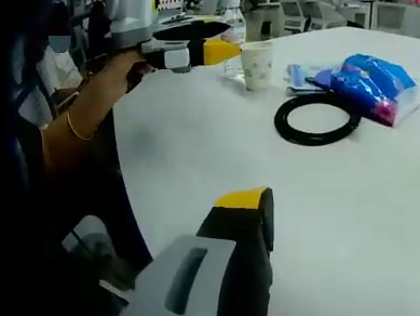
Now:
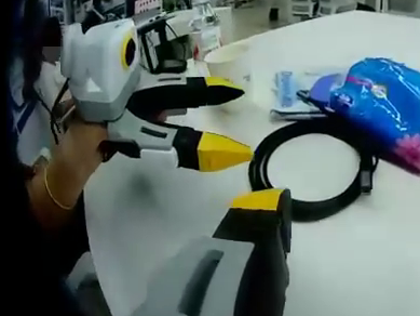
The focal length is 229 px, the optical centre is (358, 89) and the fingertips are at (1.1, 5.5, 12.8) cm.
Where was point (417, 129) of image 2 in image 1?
[388, 95]
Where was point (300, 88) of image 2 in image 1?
[307, 75]
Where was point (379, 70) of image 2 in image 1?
[365, 62]
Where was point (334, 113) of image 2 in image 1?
[331, 90]
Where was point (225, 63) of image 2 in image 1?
[256, 51]
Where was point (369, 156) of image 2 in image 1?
[355, 115]
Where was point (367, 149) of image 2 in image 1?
[354, 111]
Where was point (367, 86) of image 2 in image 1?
[357, 71]
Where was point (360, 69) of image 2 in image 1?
[352, 61]
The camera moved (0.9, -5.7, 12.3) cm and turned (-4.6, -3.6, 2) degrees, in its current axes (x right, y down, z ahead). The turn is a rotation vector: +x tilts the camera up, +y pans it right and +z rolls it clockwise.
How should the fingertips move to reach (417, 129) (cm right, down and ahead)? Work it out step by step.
In image 1: (388, 95)
Lens distortion: small
Without the rotation = (388, 95) rotated by (4.6, 3.6, -2) degrees = (403, 75)
Parallax in y = 75 − 129 = -54 px
Pixels from centre = 75 − 89 = -14 px
Depth = (focal length × move down − pixels from centre × move ahead) / parallax = (229 × (-5.7) − (-14) × 12.3) / (-54) = (-1305.3 − (-172.2)) / (-54) = -1133.1 / (-54) = 21.0 cm
Right of the camera ≈ 5.6 cm
Down from the camera ≈ 3.7 cm
Offset = (right, down, depth) − fingertips = (5.6, 3.7, 21.0) − (1.1, 5.5, 12.8) = (4.5, -1.8, 8.2) cm
Between the fingers? no
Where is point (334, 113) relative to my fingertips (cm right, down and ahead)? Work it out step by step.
In image 1: (331, 90)
Lens distortion: small
Without the rotation = (331, 90) rotated by (4.6, 3.6, -2) degrees = (345, 72)
Parallax in y = 72 − 113 = -41 px
Pixels from centre = 72 − 89 = -17 px
Depth = (focal length × move down − pixels from centre × move ahead) / parallax = (229 × (-5.7) − (-17) × 12.3) / (-41) = (-1305.3 − (-209.1)) / (-41) = -1096.2 / (-41) = 26.7 cm
Right of the camera = (x − centre x) × depth / focal length = (334 − 358) × 26.7 / 229 = -2.8 cm
Down from the camera = (y − centre y) × depth / focal length = (113 − 89) × 26.7 / 229 = 2.8 cm
Offset = (right, down, depth) − fingertips = (-2.8, 2.8, 26.7) − (1.1, 5.5, 12.8) = (-3.9, -2.7, 13.9) cm
Between the fingers? no
